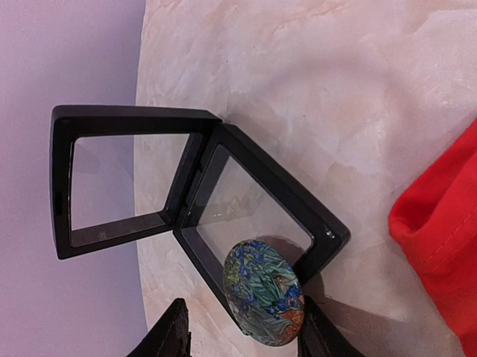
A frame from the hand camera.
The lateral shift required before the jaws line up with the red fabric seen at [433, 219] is 4.4 centimeters right.
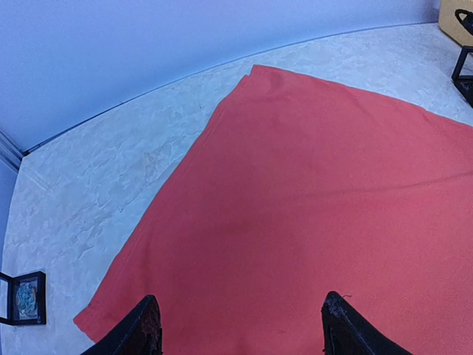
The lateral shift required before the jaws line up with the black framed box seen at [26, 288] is 27.0 centimeters left.
